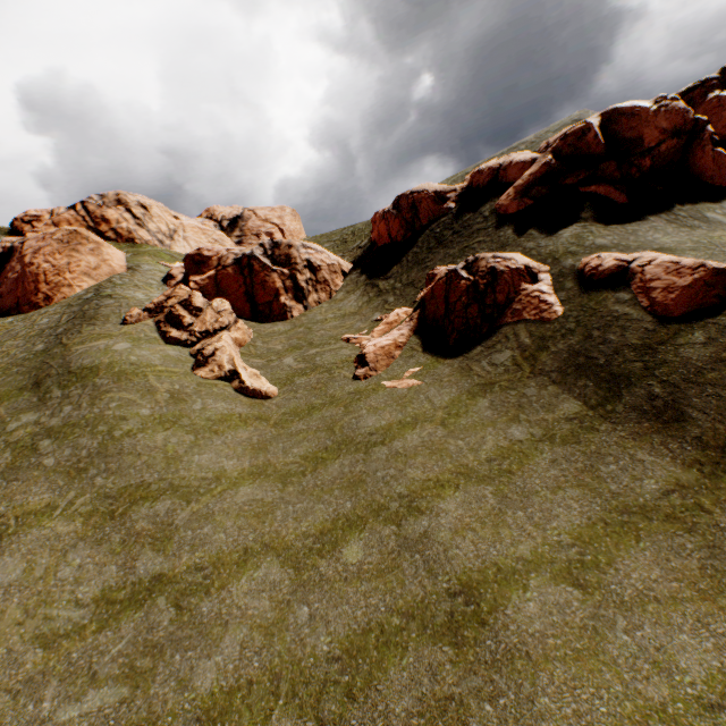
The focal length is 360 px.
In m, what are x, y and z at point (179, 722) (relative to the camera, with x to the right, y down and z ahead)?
(-3.74, 7.33, 7.41)

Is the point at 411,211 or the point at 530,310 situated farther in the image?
the point at 411,211

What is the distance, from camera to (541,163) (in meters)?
20.7

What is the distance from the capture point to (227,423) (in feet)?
49.9

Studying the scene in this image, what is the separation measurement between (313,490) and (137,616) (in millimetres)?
5413

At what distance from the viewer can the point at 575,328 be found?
1410cm

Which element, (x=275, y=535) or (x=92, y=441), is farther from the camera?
(x=92, y=441)

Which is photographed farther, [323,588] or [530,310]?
[530,310]

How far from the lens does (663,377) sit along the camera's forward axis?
442 inches

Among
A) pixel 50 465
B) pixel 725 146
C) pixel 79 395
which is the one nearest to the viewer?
pixel 50 465

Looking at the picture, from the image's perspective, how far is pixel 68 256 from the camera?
26.0 meters

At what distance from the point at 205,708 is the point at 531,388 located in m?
12.8

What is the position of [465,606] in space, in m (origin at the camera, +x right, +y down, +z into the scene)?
(2.27, 5.37, 8.02)

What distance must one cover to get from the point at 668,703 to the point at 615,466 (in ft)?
17.2

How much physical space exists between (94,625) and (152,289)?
23345 mm

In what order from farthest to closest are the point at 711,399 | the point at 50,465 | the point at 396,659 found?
the point at 50,465 → the point at 711,399 → the point at 396,659

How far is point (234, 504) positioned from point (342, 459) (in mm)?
3782

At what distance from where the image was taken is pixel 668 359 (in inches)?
453

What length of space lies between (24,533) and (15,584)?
1657mm

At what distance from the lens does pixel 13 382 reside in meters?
16.9

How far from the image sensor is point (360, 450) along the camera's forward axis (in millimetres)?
13086

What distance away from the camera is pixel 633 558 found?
8211 mm

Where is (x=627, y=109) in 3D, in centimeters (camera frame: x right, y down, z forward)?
(1422, -1361, 1948)
